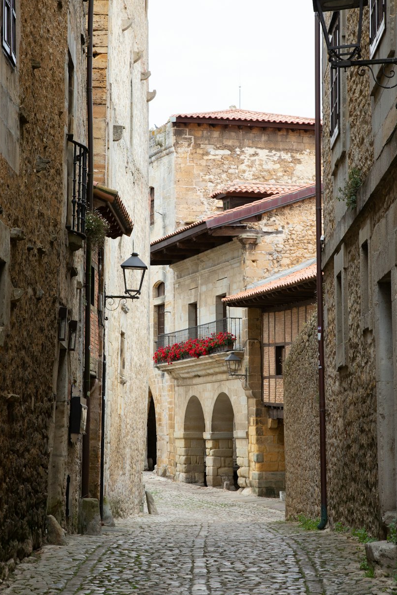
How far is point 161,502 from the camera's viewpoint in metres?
24.3

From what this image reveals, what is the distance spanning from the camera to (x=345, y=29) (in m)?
10.8

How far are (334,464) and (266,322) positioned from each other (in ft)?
48.1

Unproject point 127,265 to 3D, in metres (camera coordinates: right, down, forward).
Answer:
(-1.09, -0.49, 14.11)

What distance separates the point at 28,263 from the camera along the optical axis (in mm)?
8076

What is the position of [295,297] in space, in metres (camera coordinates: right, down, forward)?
(2.58, -0.01, 24.36)

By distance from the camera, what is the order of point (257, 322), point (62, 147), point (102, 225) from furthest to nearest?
point (257, 322) > point (102, 225) > point (62, 147)

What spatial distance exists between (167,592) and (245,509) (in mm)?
16997

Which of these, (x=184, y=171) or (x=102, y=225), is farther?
(x=184, y=171)

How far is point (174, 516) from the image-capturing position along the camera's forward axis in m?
20.6

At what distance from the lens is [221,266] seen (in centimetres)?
2975

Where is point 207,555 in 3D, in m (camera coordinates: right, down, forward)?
(0.08, 2.44, 8.73)

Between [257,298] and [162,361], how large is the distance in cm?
879

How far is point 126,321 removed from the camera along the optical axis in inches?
764

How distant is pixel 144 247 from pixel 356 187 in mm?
14605

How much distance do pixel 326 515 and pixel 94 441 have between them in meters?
4.28

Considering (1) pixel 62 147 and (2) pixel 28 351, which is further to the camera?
(1) pixel 62 147

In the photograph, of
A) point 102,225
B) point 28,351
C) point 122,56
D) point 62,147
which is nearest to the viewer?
point 28,351

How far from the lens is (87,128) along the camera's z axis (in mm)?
13168

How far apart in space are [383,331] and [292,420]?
8.97m

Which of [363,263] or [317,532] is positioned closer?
[363,263]

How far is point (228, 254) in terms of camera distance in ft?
95.9

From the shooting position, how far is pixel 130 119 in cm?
2031
